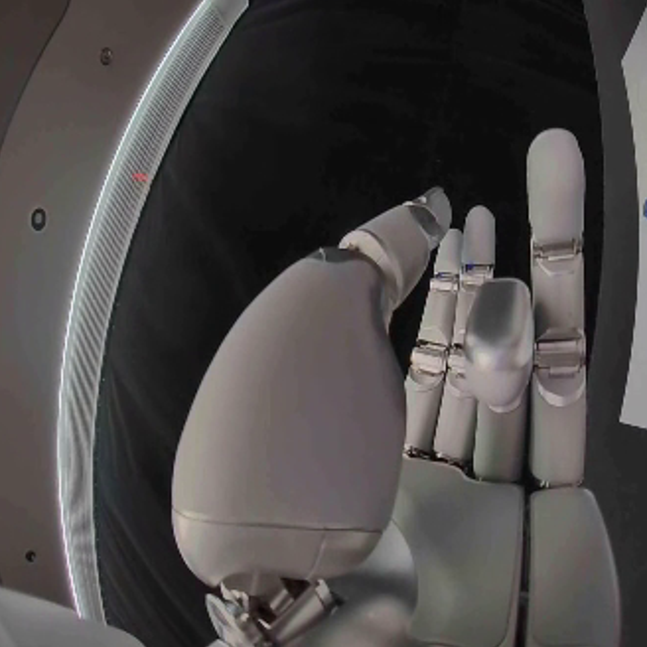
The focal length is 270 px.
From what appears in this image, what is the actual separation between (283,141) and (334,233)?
0.326 m

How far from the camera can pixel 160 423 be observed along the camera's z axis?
0.891 metres

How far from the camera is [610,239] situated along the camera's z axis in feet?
0.667

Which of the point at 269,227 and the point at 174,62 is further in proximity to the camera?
the point at 174,62

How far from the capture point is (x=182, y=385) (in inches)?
33.38

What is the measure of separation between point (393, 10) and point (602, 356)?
3.009ft

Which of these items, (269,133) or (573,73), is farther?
(269,133)

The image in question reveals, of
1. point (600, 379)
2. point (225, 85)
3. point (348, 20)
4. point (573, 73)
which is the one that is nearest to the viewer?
point (600, 379)

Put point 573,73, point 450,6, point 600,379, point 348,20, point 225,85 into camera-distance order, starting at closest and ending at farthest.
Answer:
point 600,379 < point 573,73 < point 450,6 < point 348,20 < point 225,85

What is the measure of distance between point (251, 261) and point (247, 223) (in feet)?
0.326

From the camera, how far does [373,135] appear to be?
583 millimetres

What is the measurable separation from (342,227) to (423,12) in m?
0.603

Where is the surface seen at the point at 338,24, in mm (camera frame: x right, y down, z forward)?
(6, -800, 689)

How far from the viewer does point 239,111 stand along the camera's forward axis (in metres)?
0.870

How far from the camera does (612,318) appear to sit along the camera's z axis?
7.48 inches

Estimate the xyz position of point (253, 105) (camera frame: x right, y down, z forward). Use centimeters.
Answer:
(-27.6, -60.6, 83.1)

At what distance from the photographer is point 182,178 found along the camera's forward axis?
1.009m

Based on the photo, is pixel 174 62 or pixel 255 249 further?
pixel 174 62

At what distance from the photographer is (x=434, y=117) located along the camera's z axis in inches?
19.96

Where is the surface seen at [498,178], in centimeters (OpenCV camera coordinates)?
(34.4, -23.6, 43.1)

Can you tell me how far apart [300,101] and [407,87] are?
0.334 meters

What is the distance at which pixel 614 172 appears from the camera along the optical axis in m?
0.189

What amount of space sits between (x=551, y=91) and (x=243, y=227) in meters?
0.863
